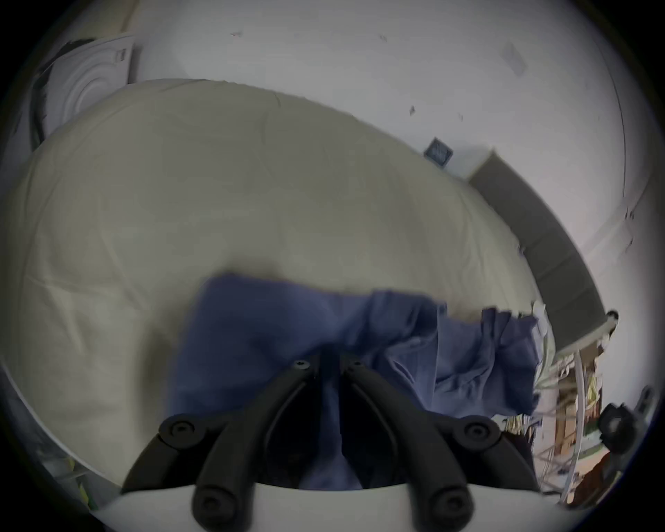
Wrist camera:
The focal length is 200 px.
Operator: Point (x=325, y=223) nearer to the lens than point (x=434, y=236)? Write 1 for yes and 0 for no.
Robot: 1
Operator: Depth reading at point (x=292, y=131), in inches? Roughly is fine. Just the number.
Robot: 12
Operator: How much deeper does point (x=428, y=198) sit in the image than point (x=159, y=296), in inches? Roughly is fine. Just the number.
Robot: 11
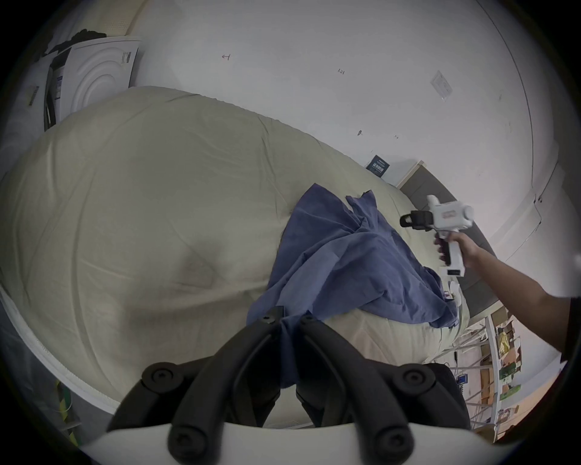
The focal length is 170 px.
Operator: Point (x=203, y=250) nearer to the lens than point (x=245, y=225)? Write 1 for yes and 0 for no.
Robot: 1
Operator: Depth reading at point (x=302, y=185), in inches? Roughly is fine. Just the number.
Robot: 17
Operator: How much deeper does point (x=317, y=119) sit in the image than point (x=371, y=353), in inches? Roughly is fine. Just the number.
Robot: 28
